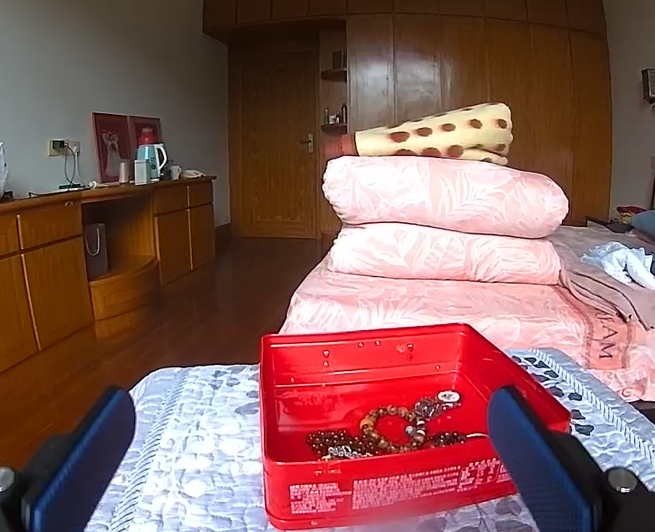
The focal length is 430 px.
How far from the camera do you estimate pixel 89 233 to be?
5.804 ft

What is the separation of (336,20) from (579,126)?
88.06 inches

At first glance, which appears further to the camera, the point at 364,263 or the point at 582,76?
the point at 582,76

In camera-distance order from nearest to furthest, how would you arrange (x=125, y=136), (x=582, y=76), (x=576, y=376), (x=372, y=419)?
(x=372, y=419), (x=576, y=376), (x=125, y=136), (x=582, y=76)

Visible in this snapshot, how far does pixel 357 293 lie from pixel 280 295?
1.55m

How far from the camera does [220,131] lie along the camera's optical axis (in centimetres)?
402.9

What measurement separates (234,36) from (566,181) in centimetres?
328.5

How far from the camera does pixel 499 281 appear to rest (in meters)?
1.06

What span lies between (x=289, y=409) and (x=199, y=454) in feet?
0.38

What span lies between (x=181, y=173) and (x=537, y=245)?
2275mm

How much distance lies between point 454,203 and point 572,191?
280.3 centimetres

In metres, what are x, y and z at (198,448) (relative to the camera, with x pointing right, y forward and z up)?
(-0.119, 0.361, -0.169)

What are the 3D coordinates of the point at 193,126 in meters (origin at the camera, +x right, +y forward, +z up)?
(-1.157, 3.485, 1.222)

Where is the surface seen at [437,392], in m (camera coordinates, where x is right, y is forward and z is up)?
(0.128, 0.475, -0.146)

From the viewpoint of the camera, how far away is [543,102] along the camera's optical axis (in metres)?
3.06

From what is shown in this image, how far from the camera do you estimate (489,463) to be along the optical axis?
28.0cm

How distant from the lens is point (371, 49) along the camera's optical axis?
323.7 centimetres

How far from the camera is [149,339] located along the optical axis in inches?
71.76

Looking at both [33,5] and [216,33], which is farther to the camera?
[216,33]

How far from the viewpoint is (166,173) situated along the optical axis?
247.6cm

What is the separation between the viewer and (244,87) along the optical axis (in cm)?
398.6

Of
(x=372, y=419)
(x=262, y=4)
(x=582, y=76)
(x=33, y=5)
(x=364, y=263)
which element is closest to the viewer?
(x=372, y=419)
